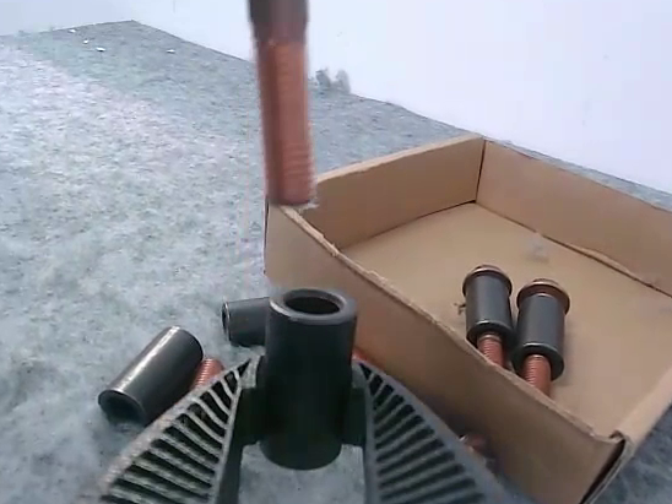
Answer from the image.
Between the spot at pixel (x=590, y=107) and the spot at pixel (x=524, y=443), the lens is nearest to the spot at pixel (x=524, y=443).
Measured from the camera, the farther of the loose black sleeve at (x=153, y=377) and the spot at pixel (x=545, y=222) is the spot at pixel (x=545, y=222).
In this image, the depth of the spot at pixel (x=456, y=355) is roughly 165 mm.
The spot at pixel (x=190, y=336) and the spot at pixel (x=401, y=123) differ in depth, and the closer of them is the spot at pixel (x=190, y=336).
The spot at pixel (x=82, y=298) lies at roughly 213 mm from the camera.
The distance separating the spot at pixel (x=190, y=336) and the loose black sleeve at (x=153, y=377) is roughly 19 mm.
